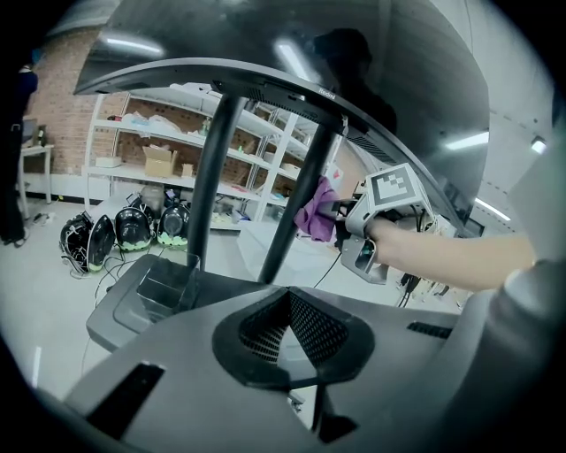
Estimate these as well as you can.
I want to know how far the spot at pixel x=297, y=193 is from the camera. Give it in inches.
11in.
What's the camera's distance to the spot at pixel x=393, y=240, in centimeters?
14cm.
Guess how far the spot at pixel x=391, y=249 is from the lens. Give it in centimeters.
15cm.
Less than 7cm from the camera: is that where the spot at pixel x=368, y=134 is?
No.
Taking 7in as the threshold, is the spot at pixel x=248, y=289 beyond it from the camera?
Yes.
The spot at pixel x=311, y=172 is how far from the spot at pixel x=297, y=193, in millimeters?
55mm.
